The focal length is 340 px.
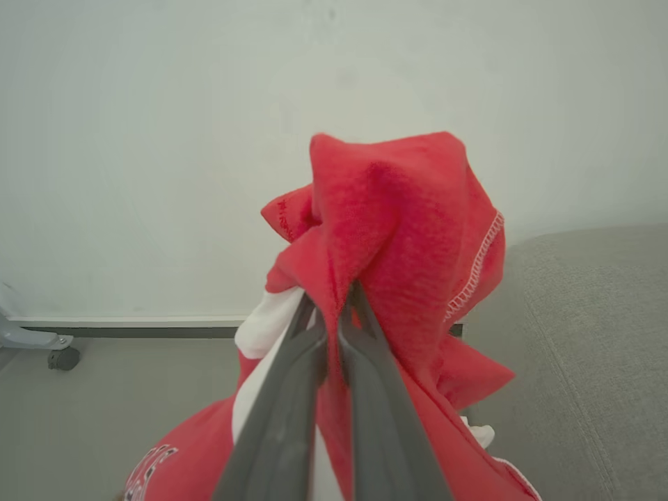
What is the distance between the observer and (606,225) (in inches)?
20.85

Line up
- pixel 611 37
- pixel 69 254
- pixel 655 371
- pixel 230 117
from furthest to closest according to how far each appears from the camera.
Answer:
pixel 69 254, pixel 230 117, pixel 611 37, pixel 655 371

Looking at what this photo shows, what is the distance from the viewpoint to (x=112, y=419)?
68.7 centimetres

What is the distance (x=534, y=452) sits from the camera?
263 millimetres

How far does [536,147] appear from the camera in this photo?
487 mm

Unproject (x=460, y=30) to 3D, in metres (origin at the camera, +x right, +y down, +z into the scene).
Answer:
(0.157, -0.275, 0.430)

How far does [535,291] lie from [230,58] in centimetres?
49.6

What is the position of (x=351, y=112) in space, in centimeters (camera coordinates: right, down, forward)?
(2.5, -20.1, 50.5)

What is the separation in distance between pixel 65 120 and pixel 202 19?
1.021 feet

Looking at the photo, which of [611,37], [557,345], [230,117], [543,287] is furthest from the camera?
[230,117]

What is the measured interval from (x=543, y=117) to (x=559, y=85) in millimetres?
40

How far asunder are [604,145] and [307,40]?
0.438 m

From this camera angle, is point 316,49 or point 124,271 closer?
point 316,49

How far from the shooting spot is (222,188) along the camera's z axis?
1.995ft

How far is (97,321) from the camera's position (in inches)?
34.49

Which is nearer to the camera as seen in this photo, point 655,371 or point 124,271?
point 655,371

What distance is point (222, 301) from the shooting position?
77.1 centimetres

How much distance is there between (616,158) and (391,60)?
0.353 meters

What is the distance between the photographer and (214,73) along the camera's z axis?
1.660 feet

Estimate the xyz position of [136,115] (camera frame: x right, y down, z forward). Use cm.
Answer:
(-31.7, -21.7, 55.9)

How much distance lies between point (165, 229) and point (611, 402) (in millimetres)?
721

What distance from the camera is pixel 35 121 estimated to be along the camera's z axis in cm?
59.2

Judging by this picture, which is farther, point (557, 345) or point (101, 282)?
point (101, 282)
